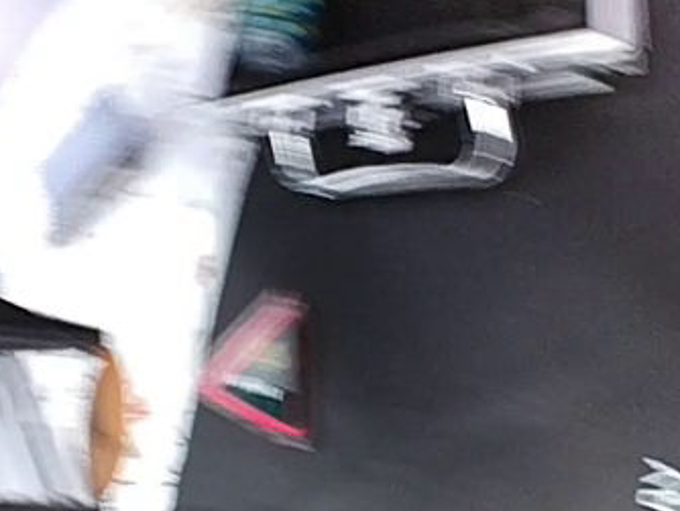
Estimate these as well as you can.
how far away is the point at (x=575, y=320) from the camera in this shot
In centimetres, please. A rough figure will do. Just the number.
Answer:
23
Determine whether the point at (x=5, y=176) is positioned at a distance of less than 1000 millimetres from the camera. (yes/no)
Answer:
Yes
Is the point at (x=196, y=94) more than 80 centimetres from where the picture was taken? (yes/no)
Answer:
No
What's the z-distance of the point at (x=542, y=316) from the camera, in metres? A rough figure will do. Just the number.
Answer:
0.24
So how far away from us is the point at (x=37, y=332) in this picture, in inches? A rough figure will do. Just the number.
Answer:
7
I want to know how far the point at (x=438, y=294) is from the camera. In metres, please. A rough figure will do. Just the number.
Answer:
0.27
